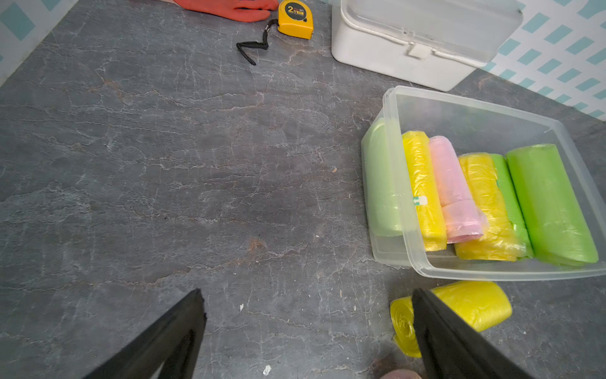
Q1. What is the full left/right, up/down, forward/back move of the jaws toward the yellow roll at pixel <415, 140>?
[1] left by 5.8 inches, up by 0.3 inches, forward by 8.6 inches
[2] right by 5.8 inches, up by 0.3 inches, forward by 8.6 inches
A1. [2] right by 5.8 inches, up by 0.3 inches, forward by 8.6 inches

Q2. To line the hand up with the storage box at pixel <480, 127>, how far left or right, and how far up or down?
[1] left by 10.1 inches, up by 0.7 inches
[2] right by 10.1 inches, up by 0.7 inches
A2. [2] right by 10.1 inches, up by 0.7 inches

Q3. Is the green roll at pixel <503, 179> beyond where the jaws end up after a 10 inches advance along their pointing direction?
[1] No
[2] Yes
A3. [1] No

Q4. Relative to my fingertips, how far to the side is the pink roll at pixel <464, 217>?
[1] left by 7.5 inches
[2] right by 7.5 inches
A4. [2] right by 7.5 inches

